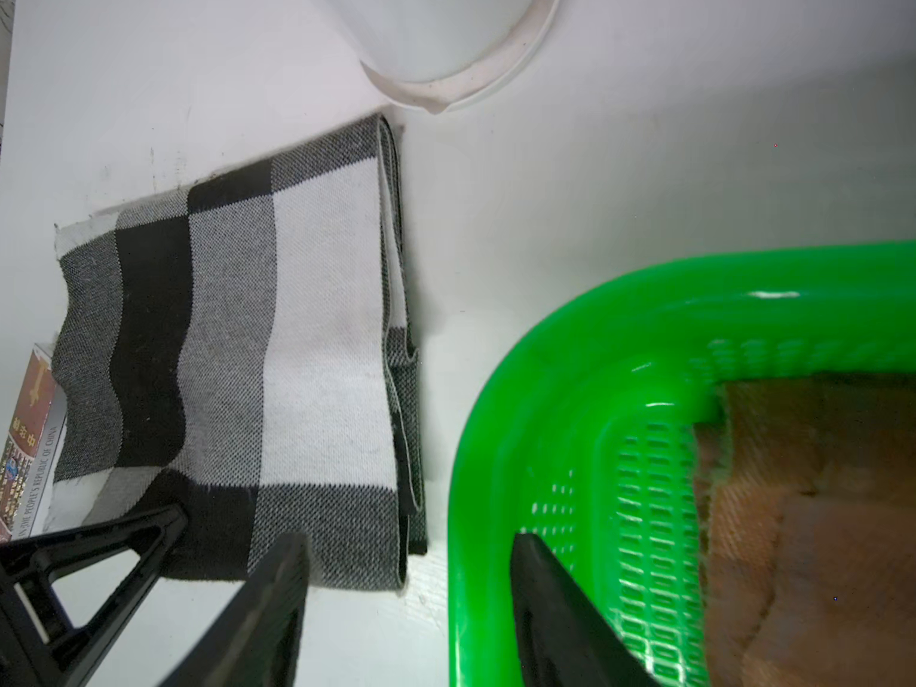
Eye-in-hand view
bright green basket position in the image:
(537, 404)
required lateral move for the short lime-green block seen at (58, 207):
Short lime-green block not visible.
